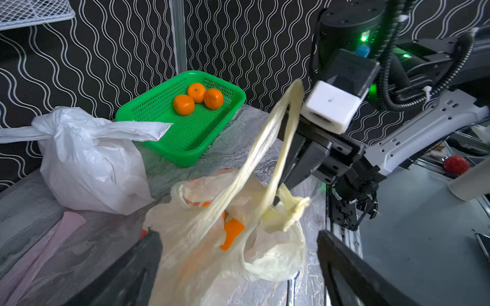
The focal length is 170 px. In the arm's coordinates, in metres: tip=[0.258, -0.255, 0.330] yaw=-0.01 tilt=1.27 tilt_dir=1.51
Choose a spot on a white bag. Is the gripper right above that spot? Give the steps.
White bag: at (92, 167)
Where the gripper would land: (216, 304)
Gap right in the image ~ -0.233 m
Gap up in the image ~ 0.152 m
Image right, in the arm's axes = (cos(yaw), sin(yaw)) = (cos(-0.01), sin(-0.01)) = (1.000, -0.010)
Image up, in the arm's axes = (-sin(yaw), cos(yaw)) = (0.010, 1.000)
Move = gap right * image right + gap up * image up = -0.233 * (1.000, -0.010) + 0.152 * (0.010, 1.000) = (-0.231, 0.154) m
New position = tip + move = (0.258, -0.255) + (-0.231, 0.154) = (0.027, -0.101) m
Length of the move = sqrt((-0.231)**2 + 0.154**2) = 0.278 m
Lined up (within 0.02 m)? 0.278 >= 0.02, so no
